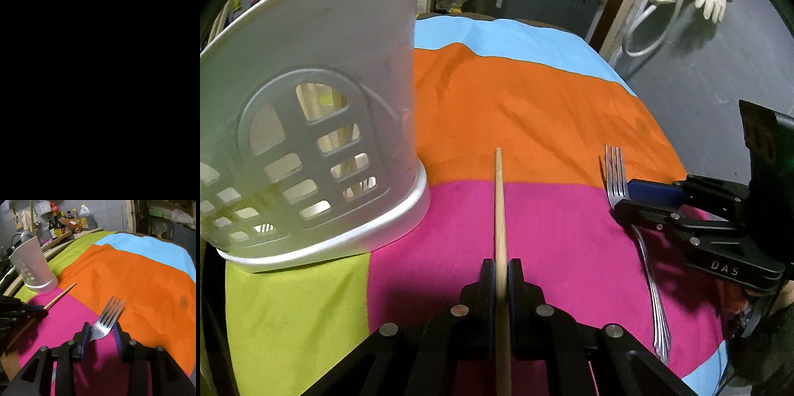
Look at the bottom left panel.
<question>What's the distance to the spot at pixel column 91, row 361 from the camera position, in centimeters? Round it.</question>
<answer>Roughly 10 centimeters.</answer>
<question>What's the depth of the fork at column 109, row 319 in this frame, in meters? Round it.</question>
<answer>Roughly 0.13 meters.</answer>
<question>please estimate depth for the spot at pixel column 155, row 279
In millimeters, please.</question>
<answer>Roughly 155 millimeters.</answer>
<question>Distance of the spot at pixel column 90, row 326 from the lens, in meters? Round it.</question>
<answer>Roughly 0.13 meters.</answer>
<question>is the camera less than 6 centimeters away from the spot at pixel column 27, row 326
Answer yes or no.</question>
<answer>No.</answer>
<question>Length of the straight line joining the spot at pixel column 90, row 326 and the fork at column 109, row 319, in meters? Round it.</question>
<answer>Roughly 0.03 meters.</answer>
